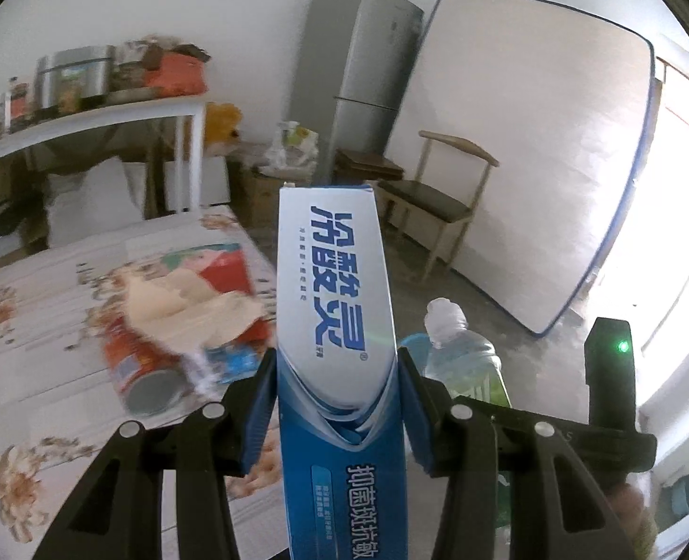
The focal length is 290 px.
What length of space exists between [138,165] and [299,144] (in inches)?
40.47

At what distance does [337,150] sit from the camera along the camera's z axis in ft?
5.261

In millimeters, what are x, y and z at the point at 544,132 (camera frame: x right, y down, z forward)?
(1018, -749, 1072)

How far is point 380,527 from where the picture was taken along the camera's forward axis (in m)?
0.075

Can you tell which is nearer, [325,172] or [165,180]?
[165,180]

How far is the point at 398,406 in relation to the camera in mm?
101

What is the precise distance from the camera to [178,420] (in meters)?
0.225

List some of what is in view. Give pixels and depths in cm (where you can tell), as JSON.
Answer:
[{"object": "wooden chair", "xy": [446, 200], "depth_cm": 130.2}, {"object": "grey fridge", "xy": [356, 77], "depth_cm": 149.6}, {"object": "red can", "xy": [143, 375], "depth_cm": 19.1}, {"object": "long white-and-blue toothpaste box", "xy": [333, 299], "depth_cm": 12.0}, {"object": "leaning mattress", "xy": [536, 157], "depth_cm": 114.3}, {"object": "white shelf rack", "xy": [77, 121]}]

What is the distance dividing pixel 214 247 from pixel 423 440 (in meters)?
0.442

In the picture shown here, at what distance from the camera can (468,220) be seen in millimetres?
1301

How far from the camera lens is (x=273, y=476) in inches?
8.16

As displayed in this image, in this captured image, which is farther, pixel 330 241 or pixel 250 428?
pixel 330 241

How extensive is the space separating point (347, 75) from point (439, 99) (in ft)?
1.886

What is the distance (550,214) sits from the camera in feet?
3.788

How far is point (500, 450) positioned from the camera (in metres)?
0.063

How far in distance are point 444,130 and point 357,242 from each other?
67.93 inches

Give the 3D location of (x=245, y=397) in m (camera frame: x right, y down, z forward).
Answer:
(-0.031, 0.037, 0.083)

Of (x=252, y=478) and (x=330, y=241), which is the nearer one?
(x=330, y=241)
